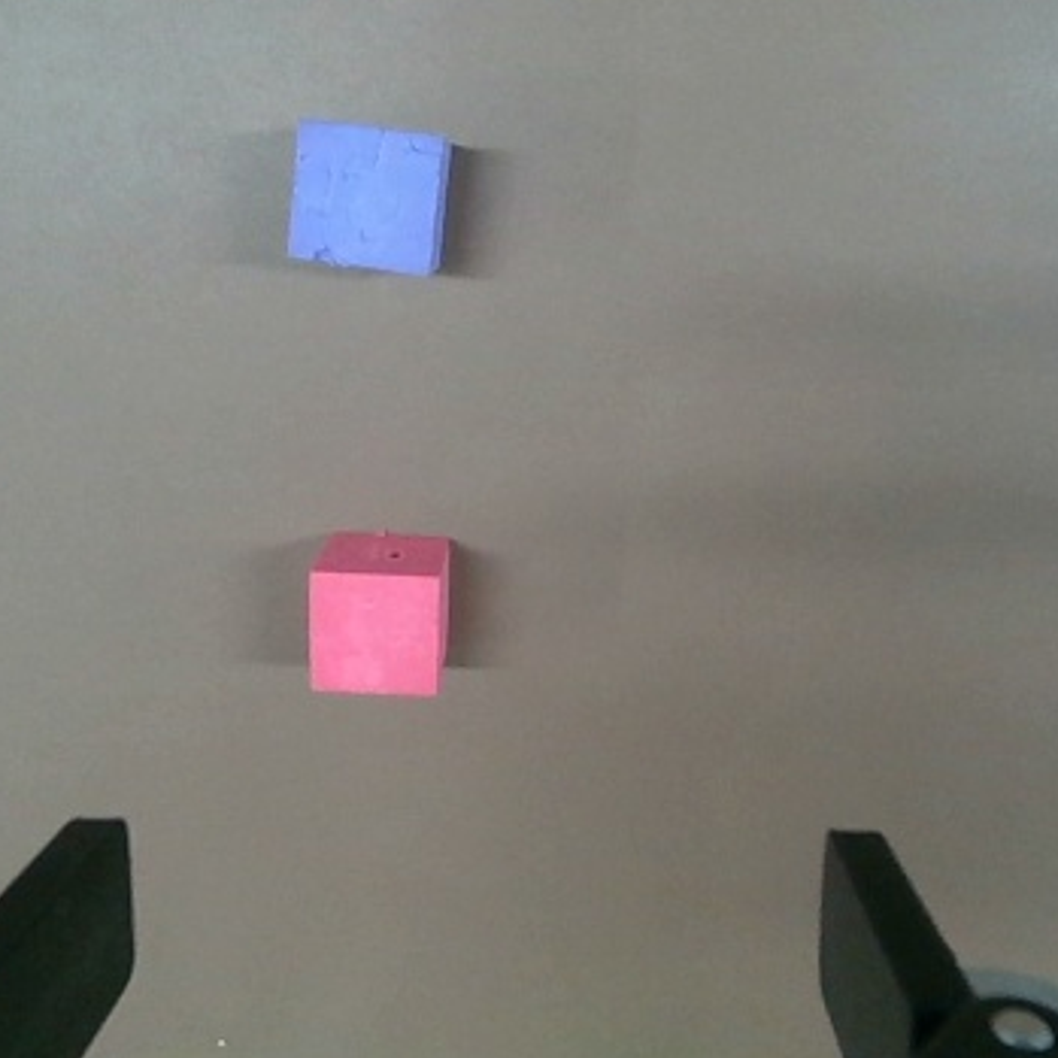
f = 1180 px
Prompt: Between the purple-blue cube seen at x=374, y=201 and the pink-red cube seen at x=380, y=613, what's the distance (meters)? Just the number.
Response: 0.185

